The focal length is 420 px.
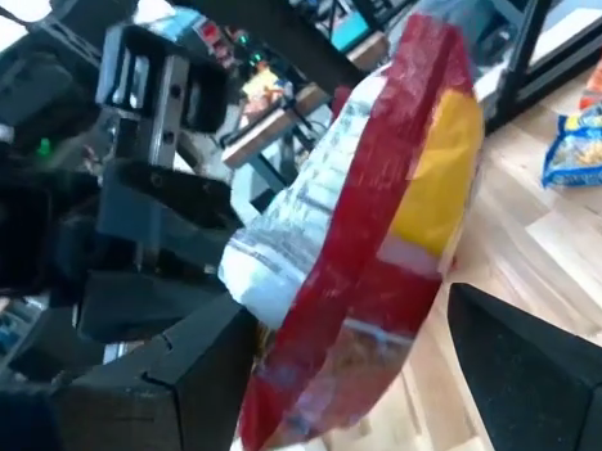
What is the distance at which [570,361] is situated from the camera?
6.3 cm

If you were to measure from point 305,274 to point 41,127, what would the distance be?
0.675 ft

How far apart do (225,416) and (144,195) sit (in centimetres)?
10.1

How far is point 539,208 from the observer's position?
1.427ft

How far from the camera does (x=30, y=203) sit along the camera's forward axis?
0.172 meters

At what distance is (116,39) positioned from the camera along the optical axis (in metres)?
0.168

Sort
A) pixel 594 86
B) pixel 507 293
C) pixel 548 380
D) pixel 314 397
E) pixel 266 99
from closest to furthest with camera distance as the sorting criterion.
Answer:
pixel 548 380, pixel 314 397, pixel 507 293, pixel 594 86, pixel 266 99

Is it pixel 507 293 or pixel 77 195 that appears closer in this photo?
pixel 77 195

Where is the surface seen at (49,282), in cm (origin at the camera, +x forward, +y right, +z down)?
(17.8, -10.5, 2.4)

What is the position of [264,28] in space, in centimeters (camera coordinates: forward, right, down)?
(45.7, -3.9, -21.4)

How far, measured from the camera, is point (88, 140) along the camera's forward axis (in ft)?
0.812

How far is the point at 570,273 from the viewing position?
0.358 meters

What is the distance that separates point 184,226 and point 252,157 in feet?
5.532

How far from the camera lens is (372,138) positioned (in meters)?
0.083

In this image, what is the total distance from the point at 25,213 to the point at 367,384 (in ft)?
0.498

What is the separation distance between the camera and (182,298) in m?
0.157

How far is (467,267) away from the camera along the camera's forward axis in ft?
1.455

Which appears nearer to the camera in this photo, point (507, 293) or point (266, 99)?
point (507, 293)

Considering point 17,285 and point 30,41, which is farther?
point 30,41

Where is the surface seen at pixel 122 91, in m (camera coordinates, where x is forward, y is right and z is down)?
(0.175, -0.073, -0.055)

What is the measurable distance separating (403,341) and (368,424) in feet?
1.109

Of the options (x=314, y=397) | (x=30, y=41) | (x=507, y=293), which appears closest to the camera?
(x=314, y=397)

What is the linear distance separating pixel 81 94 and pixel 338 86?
352 millimetres
